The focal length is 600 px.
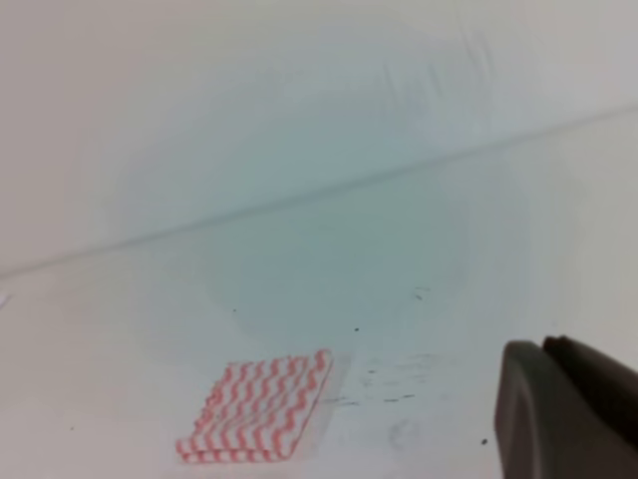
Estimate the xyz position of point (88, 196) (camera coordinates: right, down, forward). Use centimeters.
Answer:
(-23.2, -6.4, 64.5)

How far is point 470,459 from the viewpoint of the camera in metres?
0.281

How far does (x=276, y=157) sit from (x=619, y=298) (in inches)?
13.33

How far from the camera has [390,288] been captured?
423mm

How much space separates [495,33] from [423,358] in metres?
0.283

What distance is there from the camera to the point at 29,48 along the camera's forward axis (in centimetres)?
55.7

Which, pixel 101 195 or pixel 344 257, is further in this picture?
pixel 101 195

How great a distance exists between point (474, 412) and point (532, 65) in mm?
315

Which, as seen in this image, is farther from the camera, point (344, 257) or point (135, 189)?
point (135, 189)

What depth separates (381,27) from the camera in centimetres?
49.8

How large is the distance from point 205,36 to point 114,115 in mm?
127

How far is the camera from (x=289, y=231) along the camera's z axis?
0.557 m

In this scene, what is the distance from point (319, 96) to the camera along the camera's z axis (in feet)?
1.777

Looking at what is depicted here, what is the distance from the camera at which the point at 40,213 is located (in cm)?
66.7

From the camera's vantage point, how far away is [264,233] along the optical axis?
57.3cm

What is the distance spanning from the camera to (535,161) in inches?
19.51

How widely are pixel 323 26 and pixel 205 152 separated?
16.7cm

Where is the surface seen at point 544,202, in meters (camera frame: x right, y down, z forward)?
(0.172, -0.040, 0.444)

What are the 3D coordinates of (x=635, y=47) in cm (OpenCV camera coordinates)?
(25.2, -16.1, 47.0)

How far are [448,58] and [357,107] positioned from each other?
8.7cm

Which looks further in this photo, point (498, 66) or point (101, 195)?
point (101, 195)
